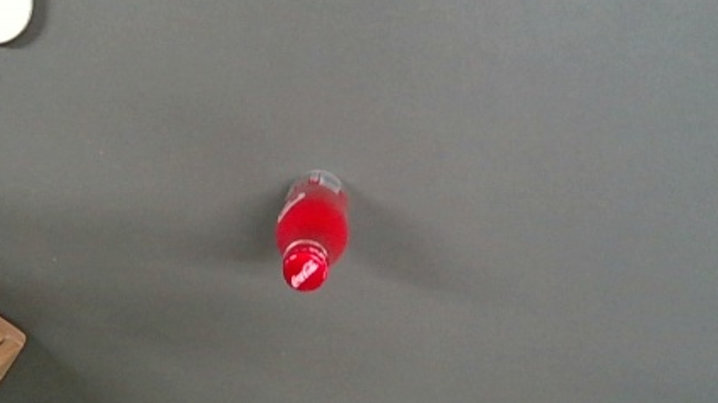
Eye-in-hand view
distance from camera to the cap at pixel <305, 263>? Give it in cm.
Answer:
I'd say 38.6 cm.
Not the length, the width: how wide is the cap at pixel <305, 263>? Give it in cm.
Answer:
Close to 2.6 cm.
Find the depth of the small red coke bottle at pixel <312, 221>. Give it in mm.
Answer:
428 mm or so.
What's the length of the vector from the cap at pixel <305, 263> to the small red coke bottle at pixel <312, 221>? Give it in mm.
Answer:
Somewhere around 51 mm.
